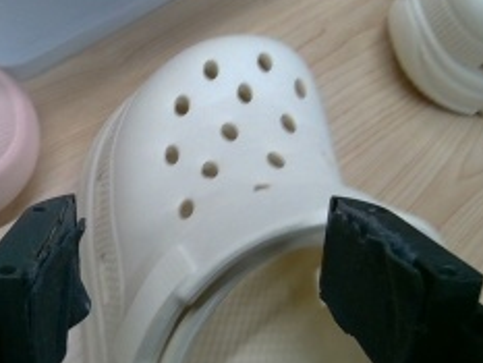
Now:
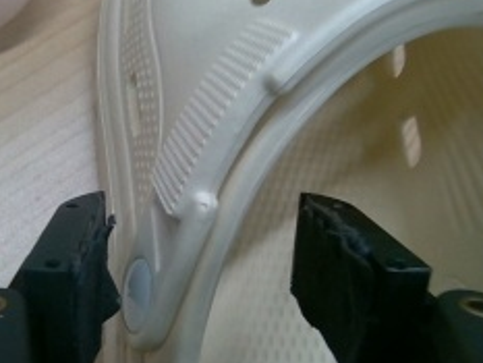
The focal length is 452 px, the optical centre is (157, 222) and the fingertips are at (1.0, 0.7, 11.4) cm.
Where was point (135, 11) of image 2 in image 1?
[103, 206]
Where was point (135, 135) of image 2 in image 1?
[105, 303]
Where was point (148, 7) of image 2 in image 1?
[111, 208]
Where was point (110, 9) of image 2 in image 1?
[86, 194]
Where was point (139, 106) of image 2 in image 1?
[107, 281]
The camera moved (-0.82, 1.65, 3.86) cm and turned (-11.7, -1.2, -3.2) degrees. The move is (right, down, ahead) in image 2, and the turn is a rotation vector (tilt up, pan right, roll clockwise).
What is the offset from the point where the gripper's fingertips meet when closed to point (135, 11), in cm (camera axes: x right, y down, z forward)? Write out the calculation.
Match in image 1: (103, 206)
Lens distortion: small
Without the rotation = (103, 206) rotated by (11.7, 1.2, 3.2) degrees = (115, 109)
Shift in y = 109 - 11 = 98 px
Pixels from centre = 109 - 222 = -113 px
Depth = (focal length * move down - pixels from centre * move ahead) / shift = (452 * 1.65 - (-113) * 3.86) / 98 = (745.8 - (-436.18)) / 98 = 1181.98 / 98 = 12.1 cm
Right of the camera = (x - centre x) * depth / focal length = (135 - 157) * 12.1 / 452 = -0.6 cm
Down from the camera = (y - centre y) * depth / focal length = (11 - 222) * 12.1 / 452 = -5.6 cm
Offset = (right, down, depth) - fingertips = (-0.6, -5.6, 12.1) - (1.0, 0.7, 11.4) = (-1.6, -6.3, 0.7) cm
Between the fingers? no
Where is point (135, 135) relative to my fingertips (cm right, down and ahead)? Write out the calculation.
Match in image 1: (105, 303)
Lens distortion: small
Without the rotation = (105, 303) rotated by (11.7, 1.2, 3.2) degrees = (113, 207)
Shift in y = 207 - 135 = 72 px
Pixels from centre = 207 - 222 = -15 px
Depth = (focal length * move down - pixels from centre * move ahead) / shift = (452 * 1.65 - (-15) * 3.86) / 72 = (745.8 - (-57.9)) / 72 = 803.7 / 72 = 11.2 cm
Right of the camera = (x - centre x) * depth / focal length = (135 - 157) * 11.2 / 452 = -0.5 cm
Down from the camera = (y - centre y) * depth / focal length = (135 - 222) * 11.2 / 452 = -2.2 cm
Offset = (right, down, depth) - fingertips = (-0.5, -2.2, 11.2) - (1.0, 0.7, 11.4) = (-1.5, -2.9, -0.2) cm
Between the fingers? no
